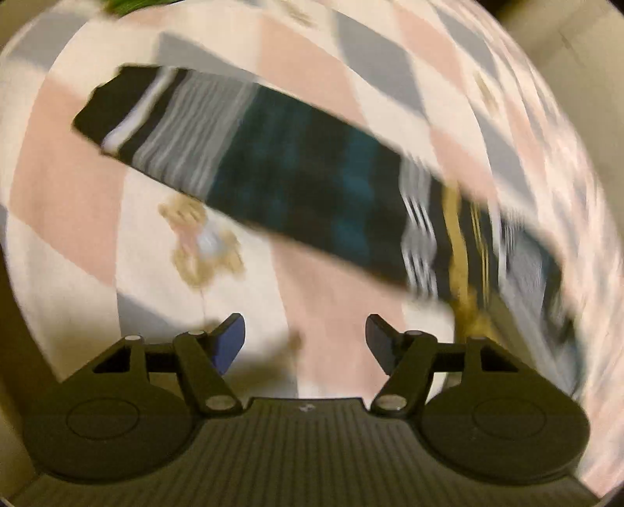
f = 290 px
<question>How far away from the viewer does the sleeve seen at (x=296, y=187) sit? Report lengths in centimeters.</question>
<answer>Measured from the camera, the sleeve seen at (x=296, y=187) is 22.2 cm away.</answer>
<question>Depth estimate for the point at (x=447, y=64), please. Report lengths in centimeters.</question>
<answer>The point at (x=447, y=64) sits 36.5 cm from the camera.</answer>
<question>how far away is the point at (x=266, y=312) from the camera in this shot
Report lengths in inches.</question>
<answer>In camera coordinates, the point at (x=266, y=312) has a depth of 7.7 in.</answer>
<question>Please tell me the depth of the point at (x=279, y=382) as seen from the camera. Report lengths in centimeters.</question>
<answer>The range from the camera to the point at (x=279, y=382) is 18.7 cm.</answer>
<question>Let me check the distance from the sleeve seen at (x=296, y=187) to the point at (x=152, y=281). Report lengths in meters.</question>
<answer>The Euclidean distance from the sleeve seen at (x=296, y=187) to the point at (x=152, y=281) measures 0.127 m.</answer>
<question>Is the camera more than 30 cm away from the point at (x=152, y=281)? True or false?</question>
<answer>False.</answer>
